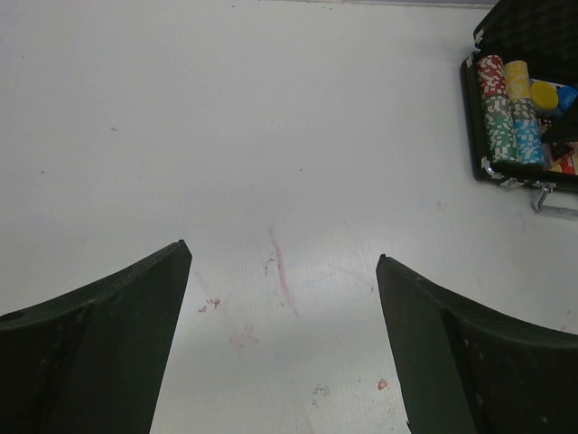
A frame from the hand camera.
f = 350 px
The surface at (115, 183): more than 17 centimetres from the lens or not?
Yes
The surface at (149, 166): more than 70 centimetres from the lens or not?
No
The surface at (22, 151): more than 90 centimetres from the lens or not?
No
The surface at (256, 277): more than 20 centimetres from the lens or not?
Yes
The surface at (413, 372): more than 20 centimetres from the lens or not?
No
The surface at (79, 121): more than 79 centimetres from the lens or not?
No
